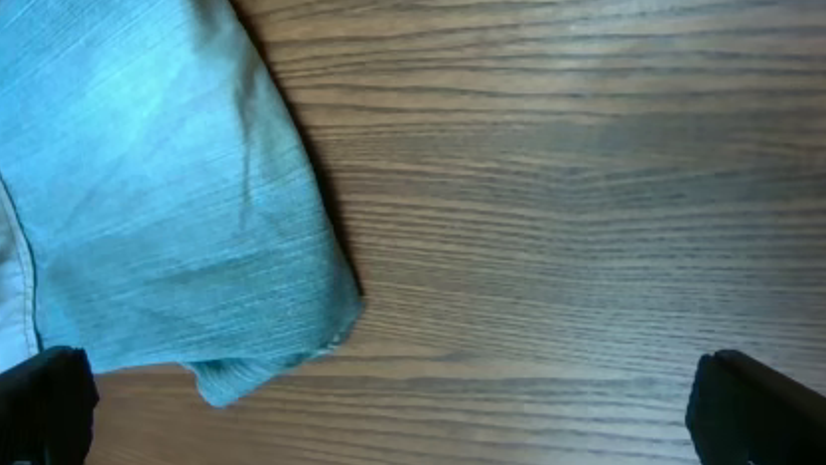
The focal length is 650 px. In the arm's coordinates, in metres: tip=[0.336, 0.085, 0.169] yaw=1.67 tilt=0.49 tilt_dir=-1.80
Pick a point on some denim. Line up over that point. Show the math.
Denim: at (94, 142)
Going straight down, the gripper lands at: (602, 125)
Error right in the image ≈ -0.267 m
Error up in the image ≈ -0.037 m
Image right, in the arm's axes = (cos(yaw), sin(yaw)) = (cos(1.67), sin(1.67)) = (-0.099, 0.995)
Image up, in the arm's axes = (-sin(yaw), cos(yaw)) = (-0.995, -0.099)
Move = error right × image right + error up × image up = -0.267 × (-0.099, 0.995) + (-0.037) × (-0.995, -0.099) = (0.063, -0.262) m
New position = tip + move = (0.336, 0.085) + (0.063, -0.262) = (0.399, -0.177) m
Length of the move = √(0.063² + (-0.262)²) = 0.269 m
Already lined up (within 0.02 m)? 0.269 ≥ 0.02, so no
